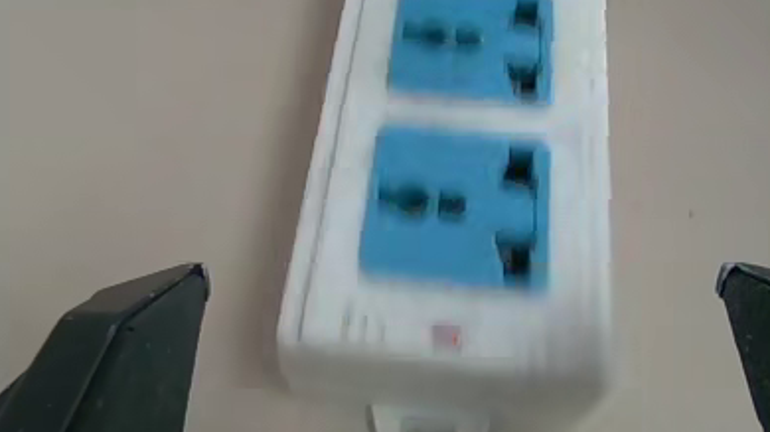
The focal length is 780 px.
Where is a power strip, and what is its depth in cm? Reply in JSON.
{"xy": [449, 298], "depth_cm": 13.1}
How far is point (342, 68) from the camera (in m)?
0.157
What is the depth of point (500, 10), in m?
0.163
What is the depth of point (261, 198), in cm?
18.5
